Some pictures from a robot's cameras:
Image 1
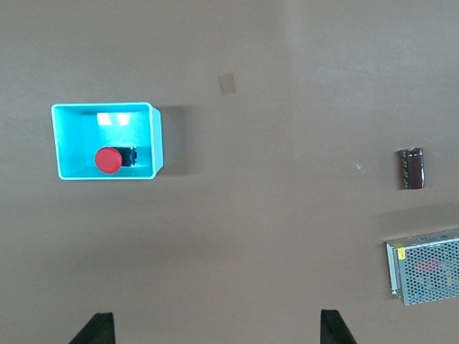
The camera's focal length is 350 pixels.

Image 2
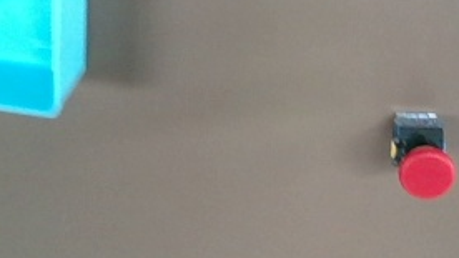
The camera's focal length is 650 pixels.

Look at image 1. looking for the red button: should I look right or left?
Left
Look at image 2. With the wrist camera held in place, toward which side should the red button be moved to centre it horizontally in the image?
Left
